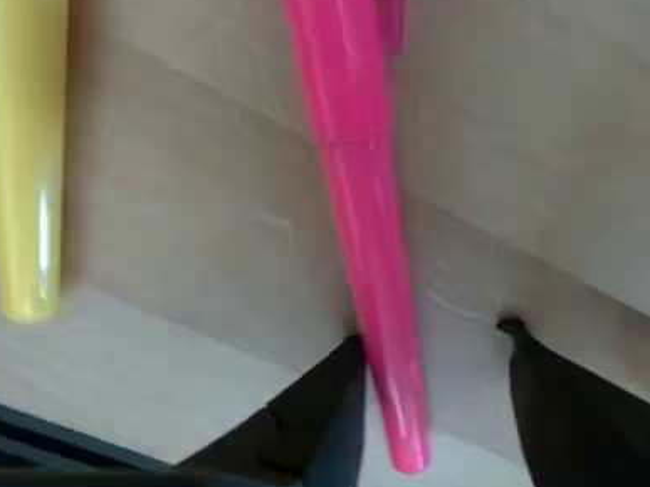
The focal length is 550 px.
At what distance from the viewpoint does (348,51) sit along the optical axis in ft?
0.240

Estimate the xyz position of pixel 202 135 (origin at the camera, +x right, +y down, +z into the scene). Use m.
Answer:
(-0.020, -0.018, 0.093)

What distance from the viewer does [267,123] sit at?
0.090m

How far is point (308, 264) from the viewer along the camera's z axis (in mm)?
104

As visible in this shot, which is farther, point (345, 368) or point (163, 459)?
point (163, 459)

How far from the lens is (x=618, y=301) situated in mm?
93

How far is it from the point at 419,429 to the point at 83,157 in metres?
0.080

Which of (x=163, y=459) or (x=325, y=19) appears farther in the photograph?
(x=163, y=459)

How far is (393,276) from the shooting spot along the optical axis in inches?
3.57

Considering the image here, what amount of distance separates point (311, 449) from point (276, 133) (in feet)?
0.165

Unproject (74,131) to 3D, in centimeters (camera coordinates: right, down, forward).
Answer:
(-4.1, -1.8, 9.6)

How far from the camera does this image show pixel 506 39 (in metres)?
0.073

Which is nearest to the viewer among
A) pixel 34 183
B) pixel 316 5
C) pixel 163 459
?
pixel 316 5

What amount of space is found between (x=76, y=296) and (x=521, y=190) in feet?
0.292

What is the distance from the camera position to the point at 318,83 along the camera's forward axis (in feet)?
0.250

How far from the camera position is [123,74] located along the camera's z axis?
89 millimetres

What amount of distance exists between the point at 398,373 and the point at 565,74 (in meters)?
0.058

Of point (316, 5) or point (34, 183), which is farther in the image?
point (34, 183)

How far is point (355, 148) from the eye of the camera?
80 millimetres

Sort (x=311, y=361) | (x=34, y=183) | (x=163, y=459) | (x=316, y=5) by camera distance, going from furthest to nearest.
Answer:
(x=163, y=459) → (x=311, y=361) → (x=34, y=183) → (x=316, y=5)

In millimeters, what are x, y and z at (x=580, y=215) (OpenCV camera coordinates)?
(42, -5, 85)

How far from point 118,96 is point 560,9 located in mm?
68
